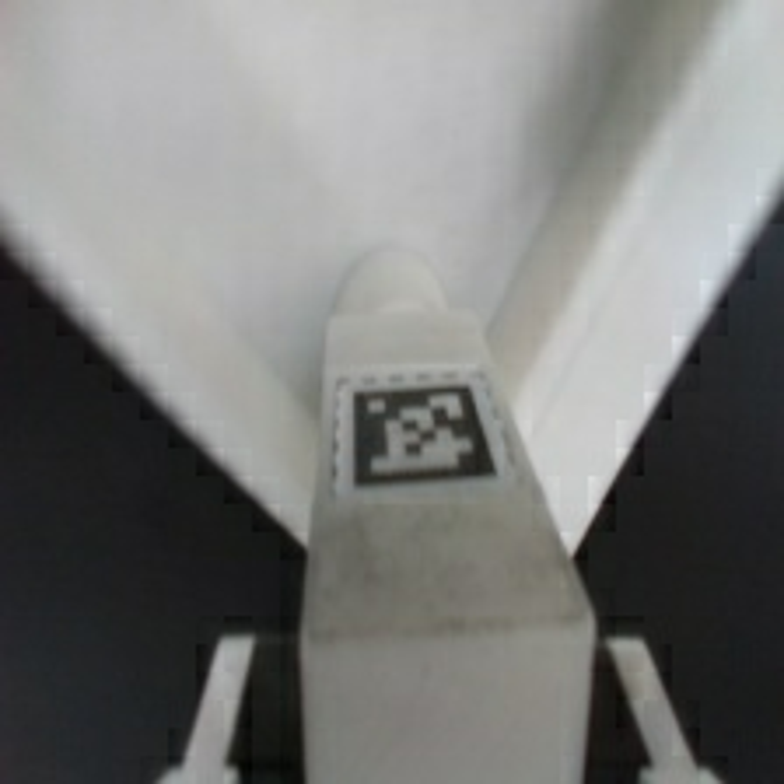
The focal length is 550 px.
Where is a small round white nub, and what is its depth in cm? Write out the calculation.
Position in the image: (386, 281)
Opposite edges: (343, 283), (437, 278)
Apparent size = √((437 − 343)² + (283 − 278)²) = 94 px
Real size ≈ 2.4 cm
Distance from the camera = focal length × real size ÷ apparent size = 550 × 2.4 ÷ 94 = 14.0 cm
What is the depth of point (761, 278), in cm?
15.6
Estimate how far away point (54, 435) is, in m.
0.142
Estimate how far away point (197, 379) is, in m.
0.115
